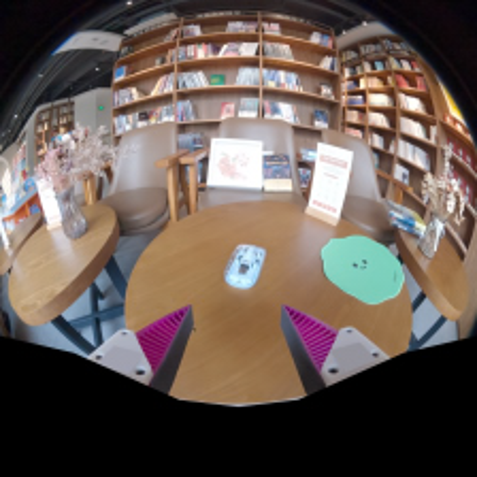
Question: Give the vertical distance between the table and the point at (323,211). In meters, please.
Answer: approx. 0.022m

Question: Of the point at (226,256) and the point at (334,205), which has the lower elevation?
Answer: the point at (226,256)

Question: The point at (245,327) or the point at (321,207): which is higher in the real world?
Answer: the point at (321,207)

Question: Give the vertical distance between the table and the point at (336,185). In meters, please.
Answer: approx. 0.112m

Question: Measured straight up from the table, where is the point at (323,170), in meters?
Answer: approx. 0.142m

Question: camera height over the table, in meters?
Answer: approx. 0.244m

